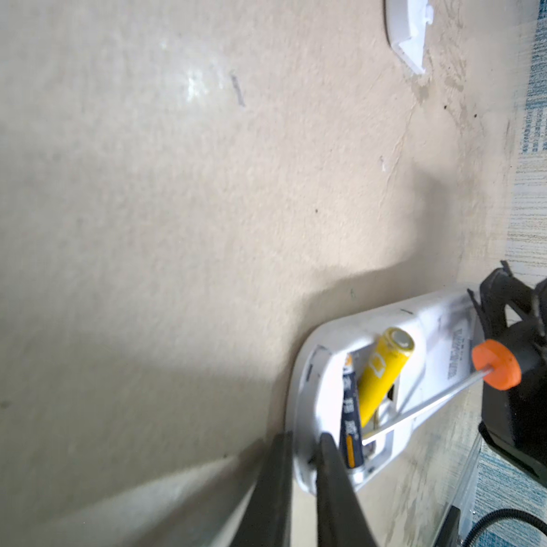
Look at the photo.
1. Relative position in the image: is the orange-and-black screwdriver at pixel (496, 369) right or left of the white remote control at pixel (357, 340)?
Right.
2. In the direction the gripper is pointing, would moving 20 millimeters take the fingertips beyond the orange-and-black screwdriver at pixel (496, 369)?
No.
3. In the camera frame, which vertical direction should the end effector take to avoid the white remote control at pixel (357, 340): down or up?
Down.
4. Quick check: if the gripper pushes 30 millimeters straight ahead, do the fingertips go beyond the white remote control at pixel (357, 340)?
Yes.
